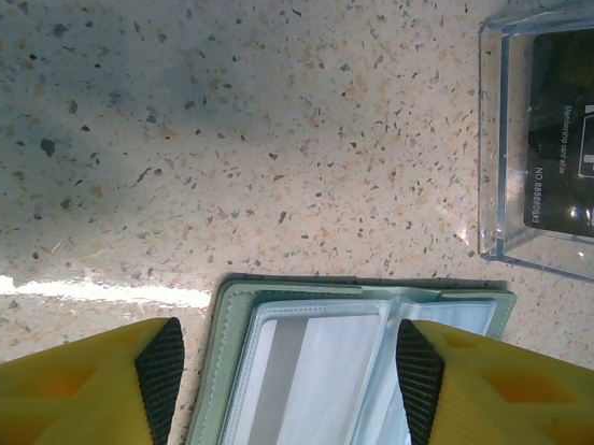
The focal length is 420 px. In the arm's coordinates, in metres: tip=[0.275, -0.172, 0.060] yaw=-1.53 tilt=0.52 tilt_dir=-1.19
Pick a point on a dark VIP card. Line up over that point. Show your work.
Dark VIP card: at (579, 84)
Going straight down, the gripper lands at: (216, 252)
Error right in the image ≈ 0.137 m
Error up in the image ≈ 0.049 m
Image right, in the arm's axes = (cos(yaw), sin(yaw)) = (cos(-1.53), sin(-1.53)) = (0.041, -0.999)
Image up, in the arm's axes = (-sin(yaw), cos(yaw)) = (0.999, 0.041)
Move = error right * image right + error up * image up = 0.137 * (0.041, -0.999) + 0.049 * (0.999, 0.041) = (0.055, -0.135) m
New position = tip + move = (0.275, -0.172) + (0.055, -0.135) = (0.330, -0.307) m
Distance to move = sqrt(0.055^2 + (-0.135)^2) = 0.146 m
Lined up to begin with (within 0.02 m)? 0.146 >= 0.02, so no
